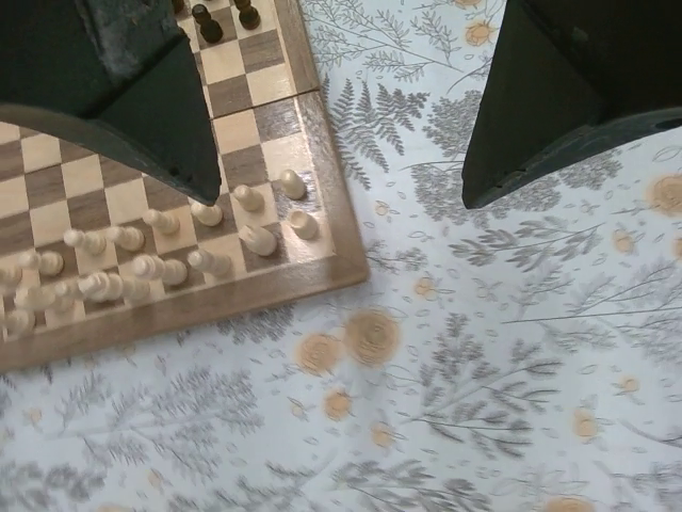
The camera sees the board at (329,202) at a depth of 29.2 cm.
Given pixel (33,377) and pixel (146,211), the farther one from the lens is pixel (33,377).
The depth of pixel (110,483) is 30.4 cm.
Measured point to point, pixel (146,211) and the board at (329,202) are 12.3 cm apart.
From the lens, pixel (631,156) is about 30.3 cm away.
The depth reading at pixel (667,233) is 29.4 cm.
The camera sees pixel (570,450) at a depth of 28.0 cm.
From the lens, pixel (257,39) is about 31.4 cm away.
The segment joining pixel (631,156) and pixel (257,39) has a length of 29.2 cm.
